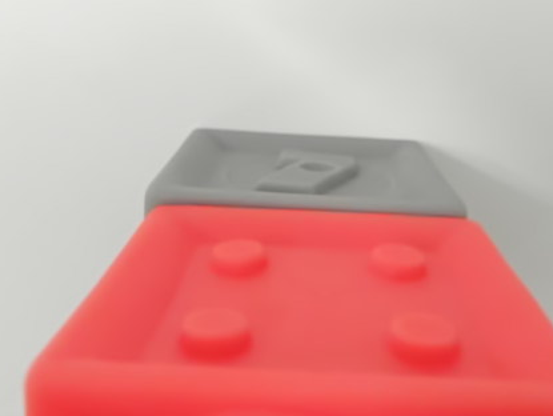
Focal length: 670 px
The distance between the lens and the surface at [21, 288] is 177 millimeters.
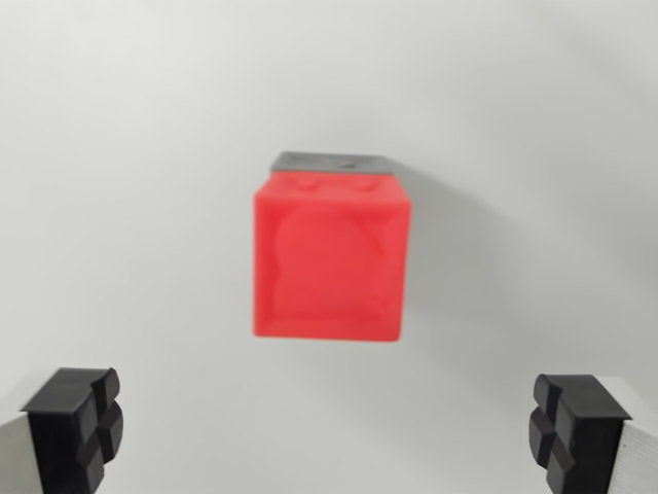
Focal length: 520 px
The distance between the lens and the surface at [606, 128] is 275 millimeters.
